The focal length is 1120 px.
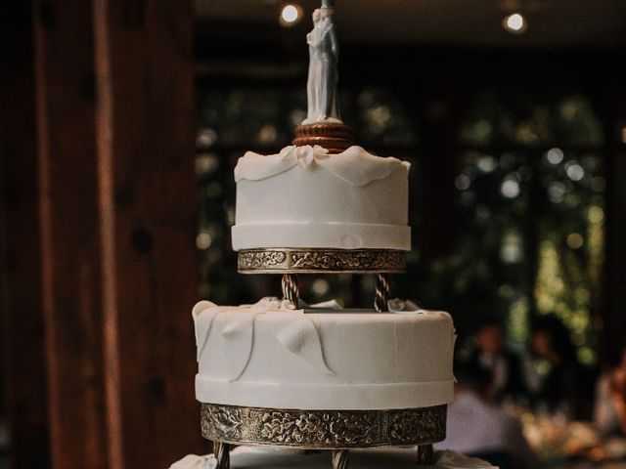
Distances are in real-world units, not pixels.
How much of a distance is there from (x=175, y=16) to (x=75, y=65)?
1666mm

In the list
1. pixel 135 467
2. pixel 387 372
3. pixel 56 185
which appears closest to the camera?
pixel 387 372

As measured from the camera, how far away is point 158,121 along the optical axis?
12.0 feet

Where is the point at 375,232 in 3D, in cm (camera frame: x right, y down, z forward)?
(16, -1, 291)

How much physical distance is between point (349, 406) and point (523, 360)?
19.6 ft

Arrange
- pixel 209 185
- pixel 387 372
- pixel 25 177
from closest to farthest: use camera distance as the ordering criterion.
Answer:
pixel 387 372, pixel 25 177, pixel 209 185

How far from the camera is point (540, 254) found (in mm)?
10820

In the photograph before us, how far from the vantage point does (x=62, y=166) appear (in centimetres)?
511

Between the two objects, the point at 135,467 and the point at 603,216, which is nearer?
the point at 135,467

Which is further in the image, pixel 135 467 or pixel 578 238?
pixel 578 238

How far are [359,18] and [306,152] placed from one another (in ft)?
21.9

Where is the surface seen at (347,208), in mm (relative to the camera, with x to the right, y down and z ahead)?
(89, -67, 2885)

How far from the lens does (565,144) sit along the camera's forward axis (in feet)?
35.4

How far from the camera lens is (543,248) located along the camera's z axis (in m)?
10.8

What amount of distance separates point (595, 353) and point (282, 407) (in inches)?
346

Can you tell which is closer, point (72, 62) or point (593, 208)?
point (72, 62)

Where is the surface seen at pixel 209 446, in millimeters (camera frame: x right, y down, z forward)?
(-616, 1265, 6711)

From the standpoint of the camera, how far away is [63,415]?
531 cm

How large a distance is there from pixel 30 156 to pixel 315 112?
4.64m

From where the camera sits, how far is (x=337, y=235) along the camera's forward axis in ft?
9.39

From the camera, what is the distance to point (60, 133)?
515cm

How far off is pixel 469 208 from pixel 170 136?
7297 mm

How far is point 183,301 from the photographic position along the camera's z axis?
12.1ft
